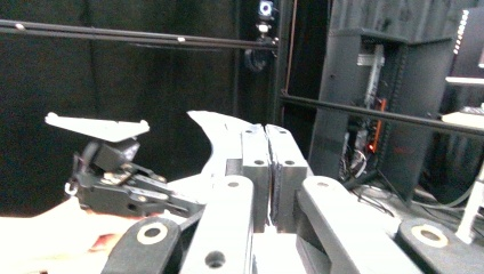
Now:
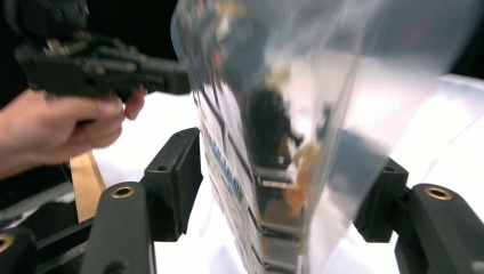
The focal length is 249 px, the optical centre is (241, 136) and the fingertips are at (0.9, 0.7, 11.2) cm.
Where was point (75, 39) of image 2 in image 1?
[123, 171]
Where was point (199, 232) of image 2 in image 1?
out of view
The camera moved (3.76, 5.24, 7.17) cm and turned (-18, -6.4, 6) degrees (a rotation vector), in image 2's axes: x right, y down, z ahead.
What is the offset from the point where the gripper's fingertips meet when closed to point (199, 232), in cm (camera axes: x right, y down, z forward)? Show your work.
Same point in image 1: out of view, so can't triangulate
Depth ~ 25.0 cm
Right of the camera = (x - centre x) * depth / focal length = (199 - 241) * 25.0 / 249 = -4.2 cm
Down from the camera = (y - centre y) * depth / focal length = (232 - 136) * 25.0 / 249 = 9.6 cm
From the fingertips = (right, down, depth) - fingertips = (-4.2, 9.6, 25.0) - (0.9, 0.7, 11.2) = (-5.1, 8.9, 13.8) cm
Between the fingers? no
